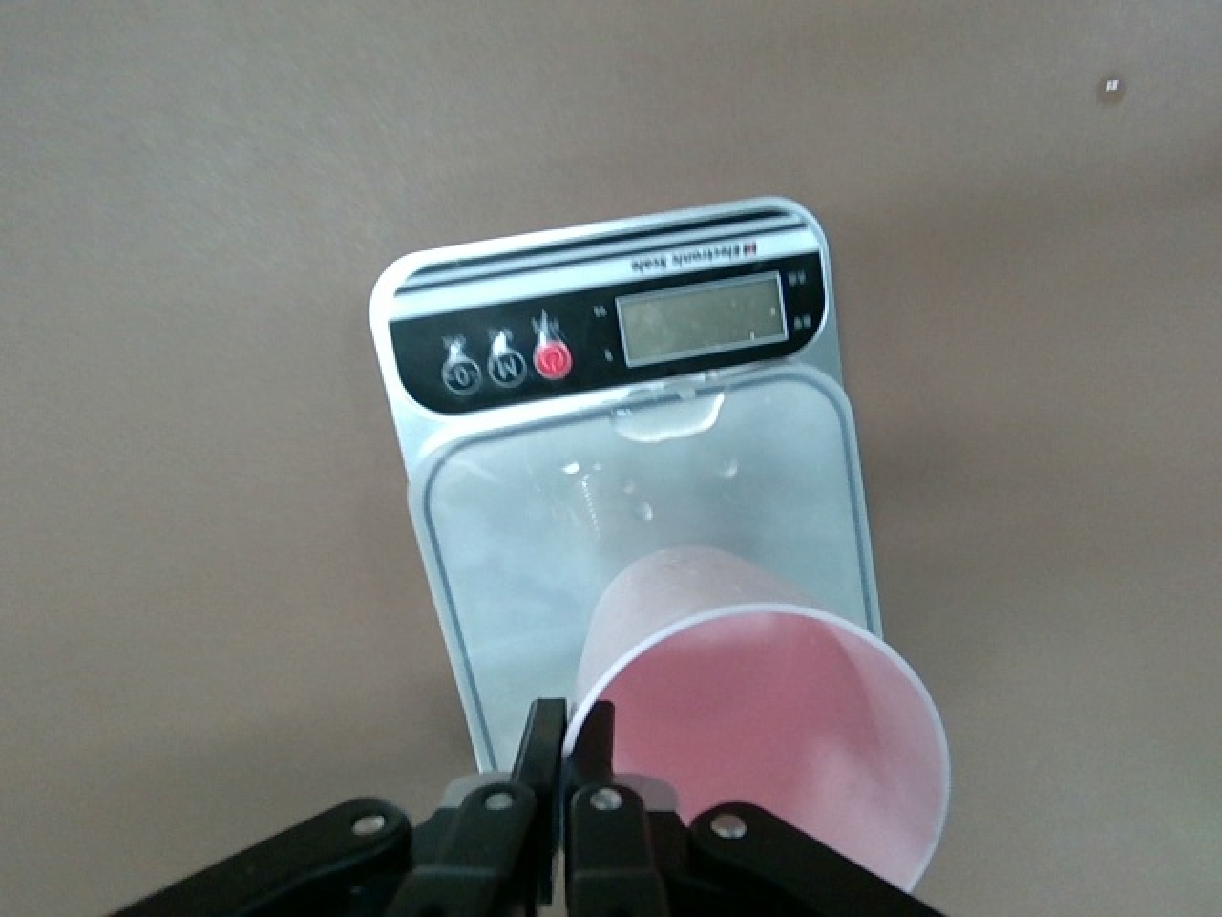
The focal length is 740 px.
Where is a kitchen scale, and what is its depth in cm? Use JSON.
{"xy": [617, 390], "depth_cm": 24.0}
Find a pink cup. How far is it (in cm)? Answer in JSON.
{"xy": [757, 698], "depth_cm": 22.2}
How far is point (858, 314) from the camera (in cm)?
26.4
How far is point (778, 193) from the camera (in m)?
0.252
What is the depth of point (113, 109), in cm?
22.4
